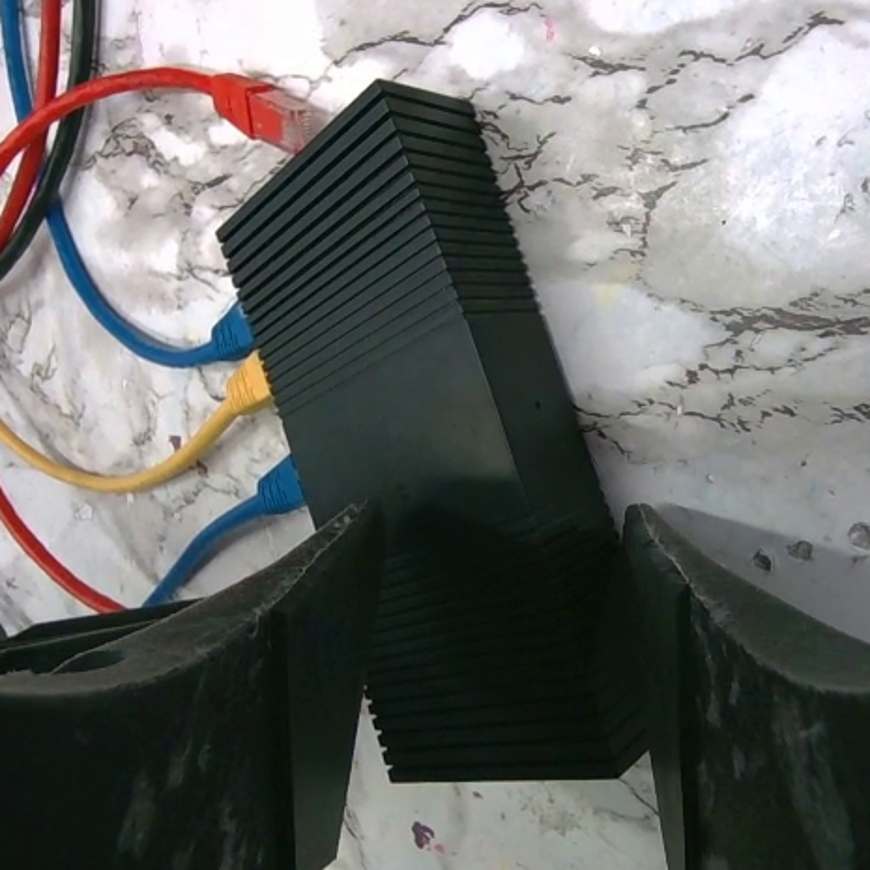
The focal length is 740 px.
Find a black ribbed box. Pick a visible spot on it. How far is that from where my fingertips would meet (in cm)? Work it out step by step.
Where the fingertips would meet: at (500, 522), depth ≈ 14.9 cm
Black ribbed box: at (377, 262), depth ≈ 15.0 cm
Ahead = object depth − fingertip depth = 15.0 − 14.9 = 0.1 cm
Right of the fingertips ≈ -2.5 cm
Down from the fingertips ≈ -5.3 cm
Straight-line distance = √(ahead² + right² + down²) = √(0.1² + (-2.5)² + (-5.3)²) = 5.9 cm
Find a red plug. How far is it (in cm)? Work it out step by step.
Location: (259, 111)
Edges: (250, 135), (274, 88)
Span in pixels = √((274 − 250)² + (135 − 88)²) = 53 px
Actual span ≈ 1.4 cm
Distance = focal length × actual span / span in pixels = 740 × 1.4 / 53 = 19.5 cm
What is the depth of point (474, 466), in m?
0.142
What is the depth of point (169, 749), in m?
0.062
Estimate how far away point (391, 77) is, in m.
0.175
